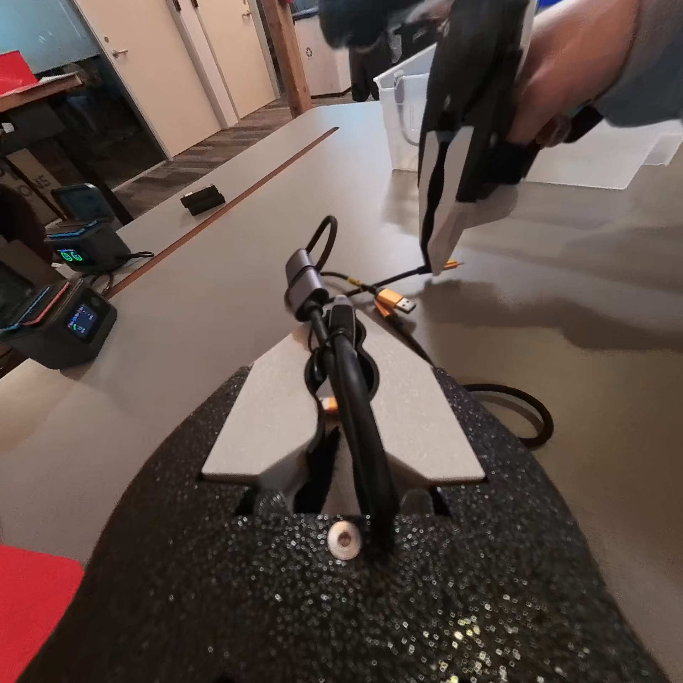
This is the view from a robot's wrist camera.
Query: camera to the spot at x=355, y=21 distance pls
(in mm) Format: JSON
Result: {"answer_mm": 145}
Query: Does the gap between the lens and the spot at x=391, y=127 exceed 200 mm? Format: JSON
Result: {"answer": true}
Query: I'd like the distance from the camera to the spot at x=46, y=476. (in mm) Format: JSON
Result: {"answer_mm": 206}
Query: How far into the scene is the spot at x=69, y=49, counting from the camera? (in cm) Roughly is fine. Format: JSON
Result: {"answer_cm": 254}
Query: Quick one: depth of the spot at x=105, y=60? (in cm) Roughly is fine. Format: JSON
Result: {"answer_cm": 273}
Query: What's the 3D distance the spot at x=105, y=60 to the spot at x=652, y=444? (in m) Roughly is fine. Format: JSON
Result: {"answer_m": 4.47}
